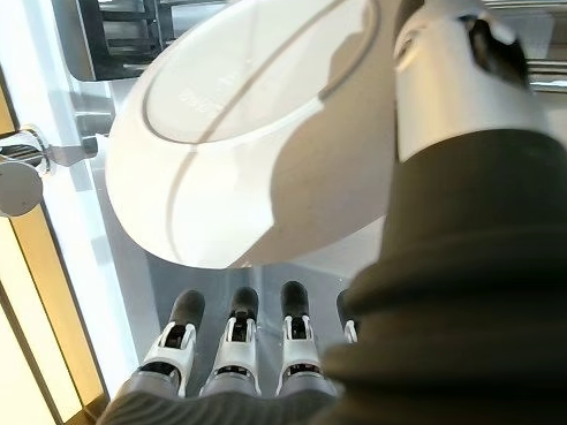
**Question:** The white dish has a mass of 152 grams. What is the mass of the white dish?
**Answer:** The white dish has a mass of 152 grams.

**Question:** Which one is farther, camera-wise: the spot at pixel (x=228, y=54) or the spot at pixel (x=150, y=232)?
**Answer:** The spot at pixel (x=228, y=54)

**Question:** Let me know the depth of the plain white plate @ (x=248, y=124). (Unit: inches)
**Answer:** Approximately 5.0 in

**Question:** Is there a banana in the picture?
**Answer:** No, there isn't.

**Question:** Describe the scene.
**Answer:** A robotic hand with dark fingertips is close to a white dish whose underside faces the camera. Bright light casts shadows across the dish, and there is a dark slotted object near the top left. Yellowish strips run along the left edge.

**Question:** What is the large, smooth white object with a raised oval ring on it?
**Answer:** It is a white dish, such as a plate or shallow bowl, seen from its underside.

